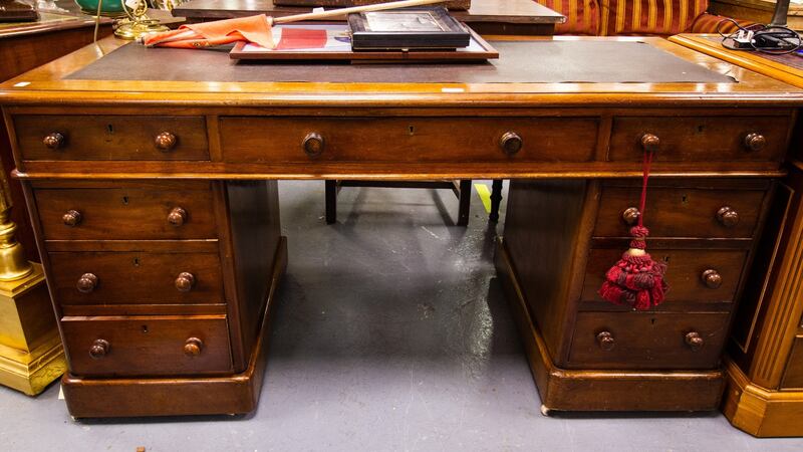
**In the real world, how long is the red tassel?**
Maybe 0.35 m.

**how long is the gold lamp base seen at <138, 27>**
Roughly 0.14 m at its longest.

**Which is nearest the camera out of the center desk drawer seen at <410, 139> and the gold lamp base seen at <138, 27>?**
It's the center desk drawer.

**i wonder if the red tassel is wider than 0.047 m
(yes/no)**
yes

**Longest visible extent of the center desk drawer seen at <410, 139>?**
It's about 0.78 m long.

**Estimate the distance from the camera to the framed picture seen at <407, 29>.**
The camera is 1.81 m from the framed picture seen at <407, 29>.

